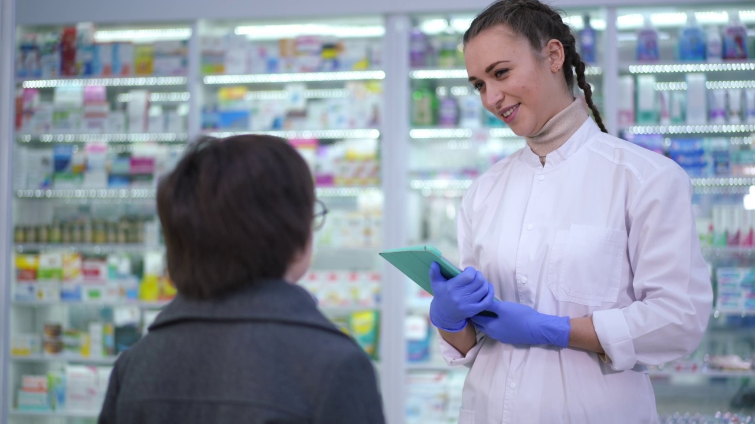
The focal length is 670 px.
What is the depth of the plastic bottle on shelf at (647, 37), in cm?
423.0
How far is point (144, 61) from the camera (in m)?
4.730
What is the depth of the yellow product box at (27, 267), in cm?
477.7
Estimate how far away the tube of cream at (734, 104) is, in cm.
417.6
